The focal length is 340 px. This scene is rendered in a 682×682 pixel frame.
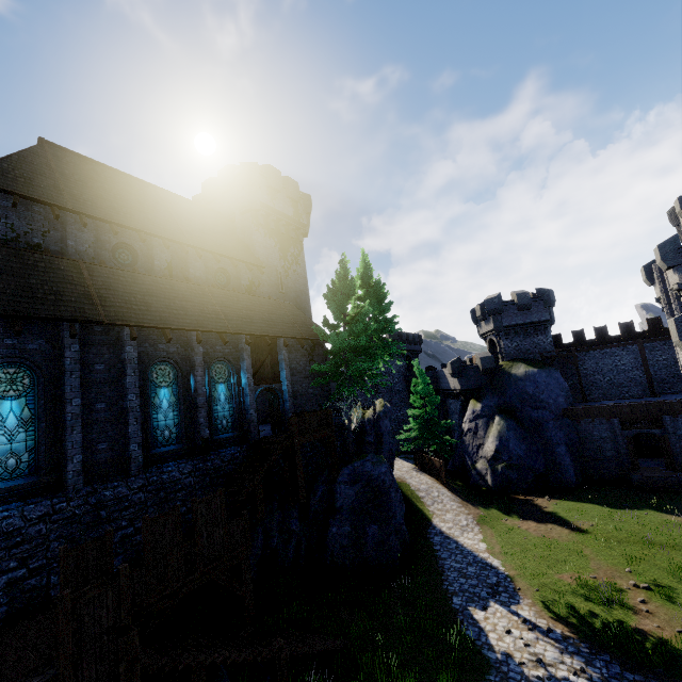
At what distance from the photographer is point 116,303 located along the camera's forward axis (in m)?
14.3

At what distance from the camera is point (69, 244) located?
1565cm

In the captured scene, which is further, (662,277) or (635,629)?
(662,277)

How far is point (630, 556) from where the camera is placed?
17109 millimetres

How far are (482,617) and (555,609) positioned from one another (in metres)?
3.06

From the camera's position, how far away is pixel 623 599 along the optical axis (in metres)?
14.0

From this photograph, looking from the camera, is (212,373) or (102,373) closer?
(102,373)

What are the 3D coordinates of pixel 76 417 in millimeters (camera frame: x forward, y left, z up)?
(11969, 9294, -2674)

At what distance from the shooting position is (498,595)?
1557 cm

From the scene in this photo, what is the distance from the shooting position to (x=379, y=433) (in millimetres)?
25156

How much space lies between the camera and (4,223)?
46.1ft

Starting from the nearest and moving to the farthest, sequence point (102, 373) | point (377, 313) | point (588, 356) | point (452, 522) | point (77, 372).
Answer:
point (77, 372) < point (102, 373) < point (452, 522) < point (377, 313) < point (588, 356)

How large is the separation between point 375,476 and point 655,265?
30557 mm

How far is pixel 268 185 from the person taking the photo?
1079 inches

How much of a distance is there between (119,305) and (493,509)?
26.6 m

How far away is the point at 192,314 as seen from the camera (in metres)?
17.0

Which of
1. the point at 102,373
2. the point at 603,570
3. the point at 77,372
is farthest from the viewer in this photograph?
the point at 603,570

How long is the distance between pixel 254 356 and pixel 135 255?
27.1ft

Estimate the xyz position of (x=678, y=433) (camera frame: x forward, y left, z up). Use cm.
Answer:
(2534, -2507, -685)

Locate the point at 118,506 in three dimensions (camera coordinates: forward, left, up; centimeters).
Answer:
(1227, 800, -596)

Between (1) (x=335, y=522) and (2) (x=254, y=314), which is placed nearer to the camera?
(1) (x=335, y=522)

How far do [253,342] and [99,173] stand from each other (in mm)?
13201

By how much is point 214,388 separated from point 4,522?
8.60 meters
